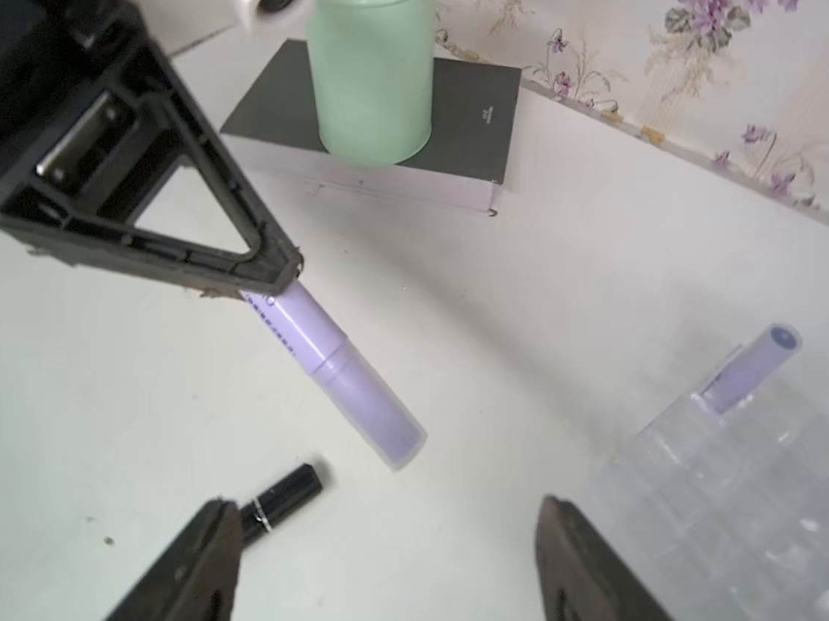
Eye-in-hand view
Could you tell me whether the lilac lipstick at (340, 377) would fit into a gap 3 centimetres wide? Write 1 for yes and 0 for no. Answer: 1
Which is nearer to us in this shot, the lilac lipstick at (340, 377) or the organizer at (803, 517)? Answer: The lilac lipstick.
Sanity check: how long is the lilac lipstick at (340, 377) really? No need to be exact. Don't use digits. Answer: Six centimetres.
